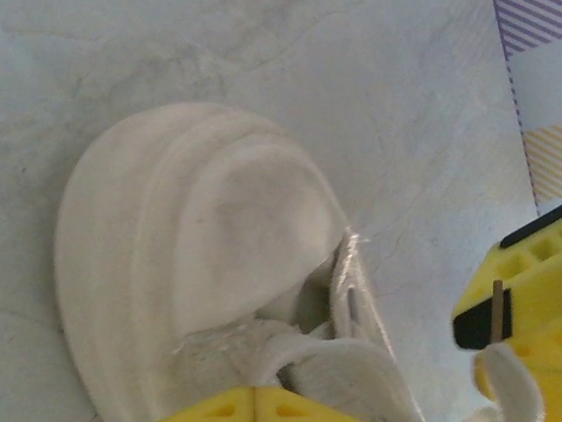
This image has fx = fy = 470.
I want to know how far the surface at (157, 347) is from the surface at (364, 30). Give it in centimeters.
23.0 cm

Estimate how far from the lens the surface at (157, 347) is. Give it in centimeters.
9.8 cm

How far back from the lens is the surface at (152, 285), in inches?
3.8 in

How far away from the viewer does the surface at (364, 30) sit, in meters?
0.271 m

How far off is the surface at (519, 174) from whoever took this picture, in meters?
0.482 m

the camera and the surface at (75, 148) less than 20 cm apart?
yes

